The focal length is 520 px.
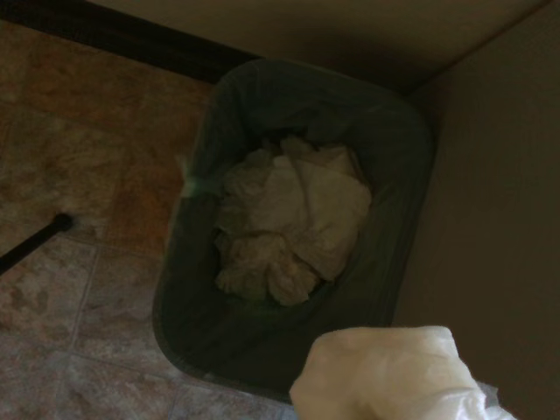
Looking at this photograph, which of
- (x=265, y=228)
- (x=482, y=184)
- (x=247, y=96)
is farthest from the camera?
(x=265, y=228)

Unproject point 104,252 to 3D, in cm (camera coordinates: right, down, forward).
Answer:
(-33.6, 7.2, 96.9)

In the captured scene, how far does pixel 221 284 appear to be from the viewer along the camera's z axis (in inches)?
32.56

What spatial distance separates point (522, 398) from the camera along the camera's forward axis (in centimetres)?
36.4

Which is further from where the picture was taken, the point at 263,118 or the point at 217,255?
the point at 217,255

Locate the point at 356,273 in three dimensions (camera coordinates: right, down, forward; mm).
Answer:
(94, 83, 717)

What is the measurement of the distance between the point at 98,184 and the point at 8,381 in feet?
1.298

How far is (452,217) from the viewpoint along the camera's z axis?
1.723 ft

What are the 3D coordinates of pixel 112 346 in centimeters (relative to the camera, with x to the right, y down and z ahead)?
(-32.2, 24.6, 97.2)

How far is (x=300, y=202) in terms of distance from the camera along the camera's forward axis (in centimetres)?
76.2

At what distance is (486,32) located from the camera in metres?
0.537

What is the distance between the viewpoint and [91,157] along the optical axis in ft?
3.175

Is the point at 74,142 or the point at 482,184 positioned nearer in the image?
the point at 482,184

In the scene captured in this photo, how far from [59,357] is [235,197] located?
488 millimetres

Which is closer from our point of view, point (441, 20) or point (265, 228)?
point (441, 20)

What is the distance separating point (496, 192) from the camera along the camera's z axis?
456mm

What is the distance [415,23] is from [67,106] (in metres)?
0.663

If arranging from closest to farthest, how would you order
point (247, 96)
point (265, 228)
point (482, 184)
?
point (482, 184) → point (247, 96) → point (265, 228)

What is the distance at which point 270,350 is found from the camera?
68.0 cm

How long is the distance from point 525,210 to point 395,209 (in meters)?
0.260

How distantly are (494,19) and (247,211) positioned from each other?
41.8 centimetres

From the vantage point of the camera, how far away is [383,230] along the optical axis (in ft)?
2.227

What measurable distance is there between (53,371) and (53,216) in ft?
0.929
